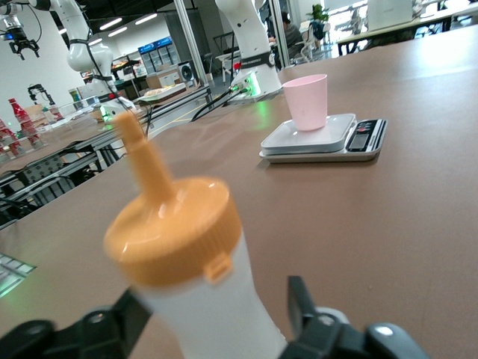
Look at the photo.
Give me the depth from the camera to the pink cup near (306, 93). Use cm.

46.9 cm

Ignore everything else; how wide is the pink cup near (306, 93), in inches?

2.5 in

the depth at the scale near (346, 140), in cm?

46.6 cm

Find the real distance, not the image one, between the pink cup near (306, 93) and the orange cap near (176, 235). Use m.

0.429 m

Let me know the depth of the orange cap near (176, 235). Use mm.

92 mm

